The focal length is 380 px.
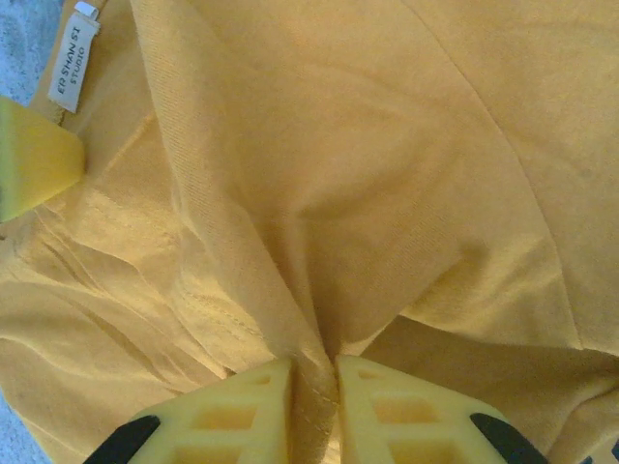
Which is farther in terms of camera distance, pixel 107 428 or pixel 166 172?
pixel 107 428

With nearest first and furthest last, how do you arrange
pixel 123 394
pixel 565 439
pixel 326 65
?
pixel 565 439
pixel 326 65
pixel 123 394

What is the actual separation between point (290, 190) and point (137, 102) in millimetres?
70

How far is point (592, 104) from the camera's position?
0.087 metres

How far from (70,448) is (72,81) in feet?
0.507

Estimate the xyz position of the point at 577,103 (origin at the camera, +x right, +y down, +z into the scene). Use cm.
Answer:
(6.3, -3.0, 8.8)

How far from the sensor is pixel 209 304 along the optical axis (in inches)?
4.19

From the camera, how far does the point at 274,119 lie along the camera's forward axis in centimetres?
10.9

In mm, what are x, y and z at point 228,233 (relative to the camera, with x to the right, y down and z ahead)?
(-20, 0, 93)

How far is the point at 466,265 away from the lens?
0.094 meters

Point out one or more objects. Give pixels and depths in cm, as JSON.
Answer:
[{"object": "orange cloth", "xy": [387, 174], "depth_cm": 10.2}]

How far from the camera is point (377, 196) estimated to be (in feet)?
0.336

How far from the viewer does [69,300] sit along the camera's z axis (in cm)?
15.9

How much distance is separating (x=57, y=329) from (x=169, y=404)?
12.5 centimetres

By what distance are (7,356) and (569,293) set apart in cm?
22.1

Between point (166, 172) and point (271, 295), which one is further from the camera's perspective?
point (166, 172)

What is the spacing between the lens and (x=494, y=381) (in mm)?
98

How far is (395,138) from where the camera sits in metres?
0.101
